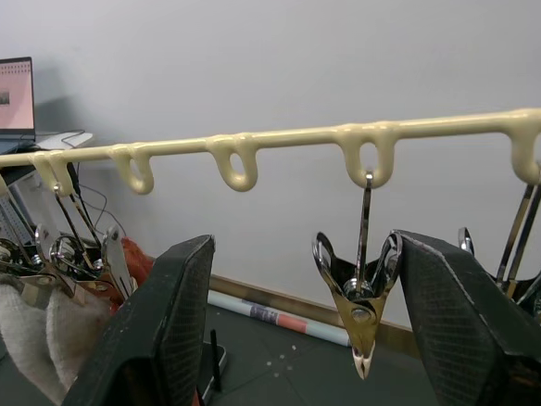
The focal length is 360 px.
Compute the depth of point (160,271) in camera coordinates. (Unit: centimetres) 7.9cm
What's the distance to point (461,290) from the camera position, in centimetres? 6.9cm
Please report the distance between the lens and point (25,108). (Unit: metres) 0.928m
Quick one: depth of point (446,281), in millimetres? 74mm
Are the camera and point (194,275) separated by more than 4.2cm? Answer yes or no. yes
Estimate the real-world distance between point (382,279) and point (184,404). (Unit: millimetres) 65mm
